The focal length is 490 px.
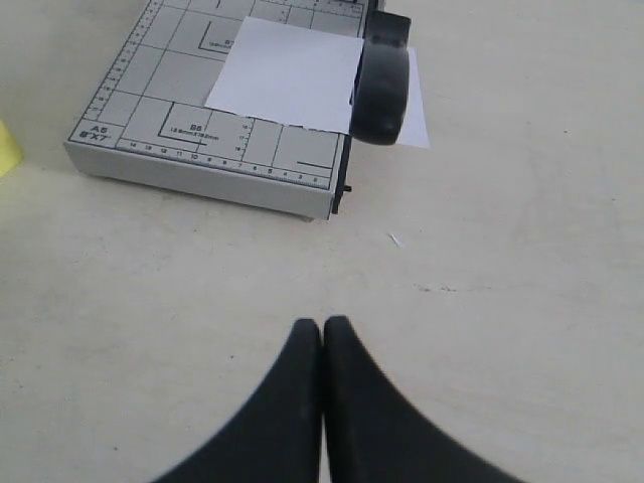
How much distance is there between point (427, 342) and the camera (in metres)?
0.312

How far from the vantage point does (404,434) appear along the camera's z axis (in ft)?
0.231

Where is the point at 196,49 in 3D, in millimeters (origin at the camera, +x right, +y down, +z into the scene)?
(-96, -132, 387)

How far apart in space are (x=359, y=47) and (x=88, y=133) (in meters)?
0.219

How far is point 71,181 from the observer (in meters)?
0.352

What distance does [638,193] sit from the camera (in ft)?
1.316

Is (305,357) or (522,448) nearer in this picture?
(305,357)

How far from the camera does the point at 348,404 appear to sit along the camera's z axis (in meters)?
0.080

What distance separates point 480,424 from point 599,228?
184 millimetres

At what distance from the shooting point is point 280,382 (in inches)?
3.43

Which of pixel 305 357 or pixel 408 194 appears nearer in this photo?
pixel 305 357

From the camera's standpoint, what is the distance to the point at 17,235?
0.325 meters

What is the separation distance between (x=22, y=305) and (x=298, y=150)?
195mm

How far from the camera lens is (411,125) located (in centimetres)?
41.8

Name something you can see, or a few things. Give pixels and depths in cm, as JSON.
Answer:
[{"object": "board", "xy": [152, 112], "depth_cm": 34.5}, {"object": "paper", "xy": [287, 70], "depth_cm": 38.3}]

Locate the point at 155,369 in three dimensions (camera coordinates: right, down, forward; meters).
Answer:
(-0.095, 0.086, 0.287)

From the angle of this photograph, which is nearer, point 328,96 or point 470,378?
point 470,378

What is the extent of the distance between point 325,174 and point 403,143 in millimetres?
105
